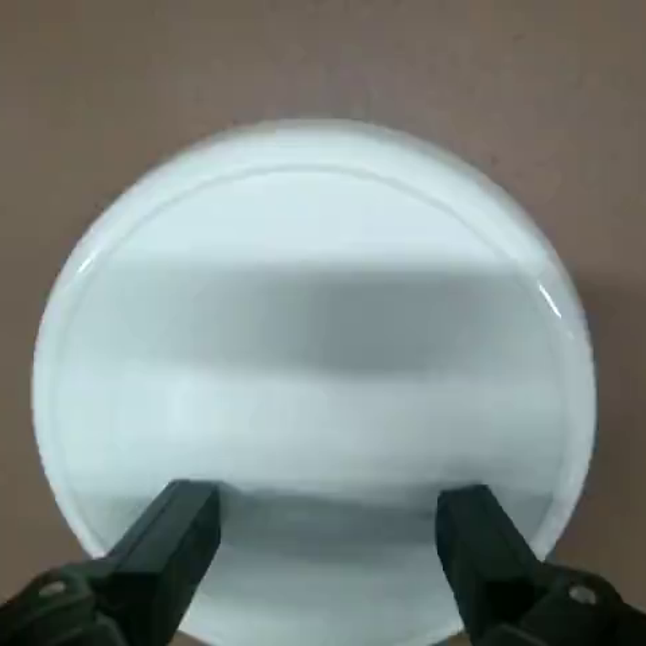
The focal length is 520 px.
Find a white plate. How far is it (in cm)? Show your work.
Pixel: (315, 316)
Endpoints: (34, 383), (592, 383)
Apparent size = 592 − 34 = 558 px
Actual size ≈ 15.9 cm
Distance from the camera = focal length × actual size / apparent size = 520 × 15.9 / 558 = 14.8 cm
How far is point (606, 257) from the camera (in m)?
0.162
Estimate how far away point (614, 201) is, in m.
0.159
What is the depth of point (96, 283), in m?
0.142
